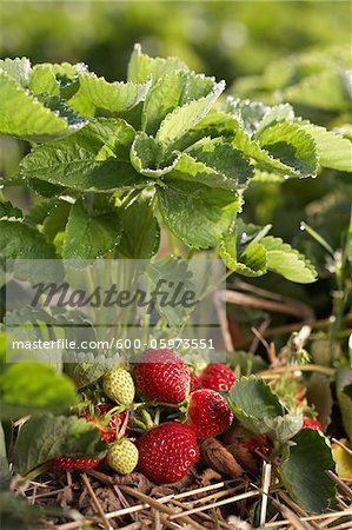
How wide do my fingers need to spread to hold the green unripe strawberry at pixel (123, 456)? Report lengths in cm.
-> 1.7 cm
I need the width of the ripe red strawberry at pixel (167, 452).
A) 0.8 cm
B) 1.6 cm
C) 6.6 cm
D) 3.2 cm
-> D
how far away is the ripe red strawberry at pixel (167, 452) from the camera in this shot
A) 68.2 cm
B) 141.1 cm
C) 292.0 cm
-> A
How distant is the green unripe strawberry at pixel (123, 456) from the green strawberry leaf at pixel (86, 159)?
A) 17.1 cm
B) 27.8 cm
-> A
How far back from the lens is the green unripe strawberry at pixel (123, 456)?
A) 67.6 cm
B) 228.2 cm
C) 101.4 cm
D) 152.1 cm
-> A
